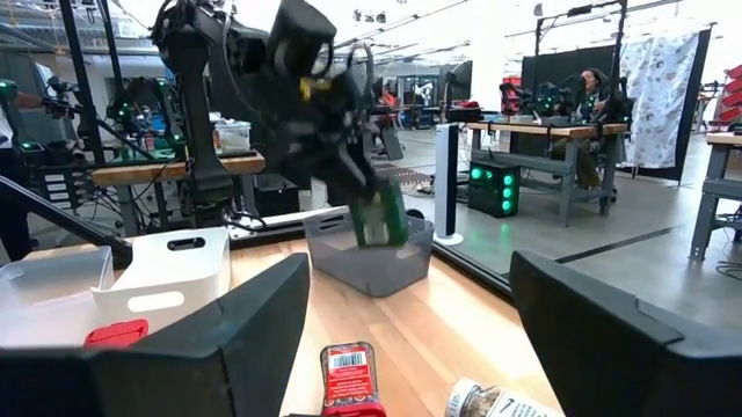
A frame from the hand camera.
remaining TCP advance to the small green-labelled spice container seen at column 379, row 217 (inches): 11.2
